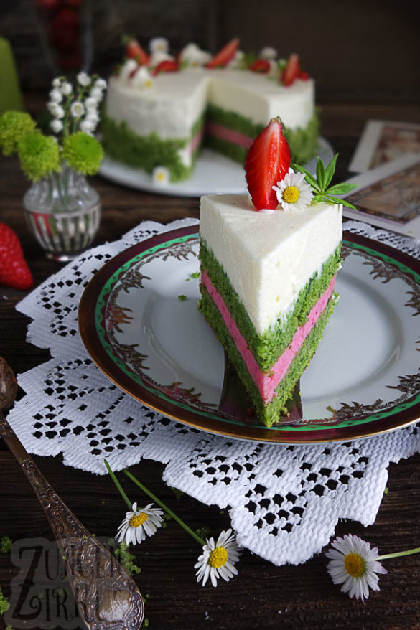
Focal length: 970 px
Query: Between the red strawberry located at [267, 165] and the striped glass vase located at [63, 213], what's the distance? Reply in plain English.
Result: Best guess: 21.2 centimeters.
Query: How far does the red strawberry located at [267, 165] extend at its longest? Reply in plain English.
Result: Approximately 5.7 centimeters.
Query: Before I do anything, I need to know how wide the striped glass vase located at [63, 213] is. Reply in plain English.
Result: Something like 5.8 centimeters.
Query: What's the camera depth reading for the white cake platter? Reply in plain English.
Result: Its depth is about 97.9 centimeters.
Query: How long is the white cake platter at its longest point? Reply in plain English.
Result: close to 22.7 centimeters
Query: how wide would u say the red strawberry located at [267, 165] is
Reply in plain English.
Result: I'd put it at 2.7 centimeters.
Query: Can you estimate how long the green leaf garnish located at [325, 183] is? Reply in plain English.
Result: Looks like 4.9 centimeters.
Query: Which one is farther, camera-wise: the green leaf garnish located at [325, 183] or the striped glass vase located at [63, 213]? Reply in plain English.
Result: The more distant is the striped glass vase.
